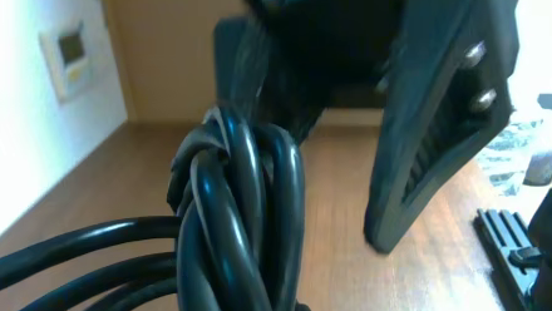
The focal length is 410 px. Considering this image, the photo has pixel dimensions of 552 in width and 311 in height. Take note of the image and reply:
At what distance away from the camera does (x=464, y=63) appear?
0.14 meters

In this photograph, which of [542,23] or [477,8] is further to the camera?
[542,23]

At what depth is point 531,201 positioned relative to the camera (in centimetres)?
204.6

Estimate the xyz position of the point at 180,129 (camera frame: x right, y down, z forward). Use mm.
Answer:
(-233, -61, 990)

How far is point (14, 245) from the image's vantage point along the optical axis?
609 mm

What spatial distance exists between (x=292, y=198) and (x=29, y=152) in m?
0.75

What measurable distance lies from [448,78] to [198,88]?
36.04 inches

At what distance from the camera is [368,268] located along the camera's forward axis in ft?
1.79

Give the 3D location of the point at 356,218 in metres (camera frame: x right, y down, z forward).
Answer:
(0.129, 0.102, 0.649)

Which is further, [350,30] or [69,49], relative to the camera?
[69,49]

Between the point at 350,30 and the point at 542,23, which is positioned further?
the point at 542,23

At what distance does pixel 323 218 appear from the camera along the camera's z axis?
650mm

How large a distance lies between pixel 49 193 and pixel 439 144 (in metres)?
0.77

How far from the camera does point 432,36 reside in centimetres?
12.2

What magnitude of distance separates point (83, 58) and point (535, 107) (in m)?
2.08

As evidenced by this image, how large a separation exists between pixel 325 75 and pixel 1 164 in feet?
2.12

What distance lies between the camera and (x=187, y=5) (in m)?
0.92

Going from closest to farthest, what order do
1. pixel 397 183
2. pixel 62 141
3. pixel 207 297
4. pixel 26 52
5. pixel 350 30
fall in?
pixel 207 297
pixel 397 183
pixel 350 30
pixel 26 52
pixel 62 141

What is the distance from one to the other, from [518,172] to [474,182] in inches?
60.91

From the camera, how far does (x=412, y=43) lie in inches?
4.91

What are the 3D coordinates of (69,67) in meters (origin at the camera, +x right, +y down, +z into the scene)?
(-0.407, -0.174, 0.804)

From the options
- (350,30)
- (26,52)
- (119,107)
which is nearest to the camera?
(350,30)

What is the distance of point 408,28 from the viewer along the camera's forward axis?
12.7 cm
